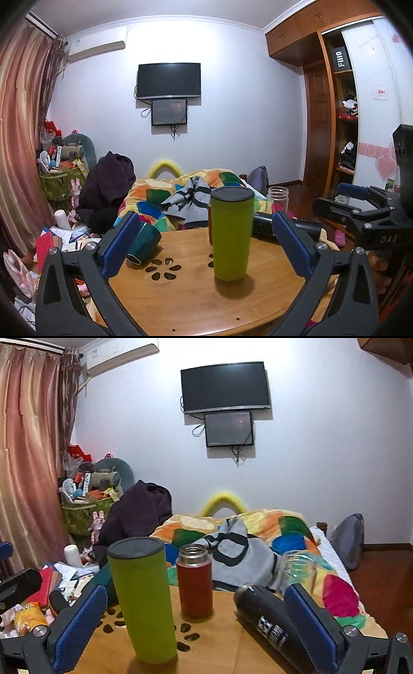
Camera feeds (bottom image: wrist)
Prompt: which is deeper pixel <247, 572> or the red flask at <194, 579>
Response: pixel <247, 572>

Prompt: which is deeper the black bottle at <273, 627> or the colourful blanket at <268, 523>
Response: the colourful blanket

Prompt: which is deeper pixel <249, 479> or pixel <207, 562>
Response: pixel <249, 479>

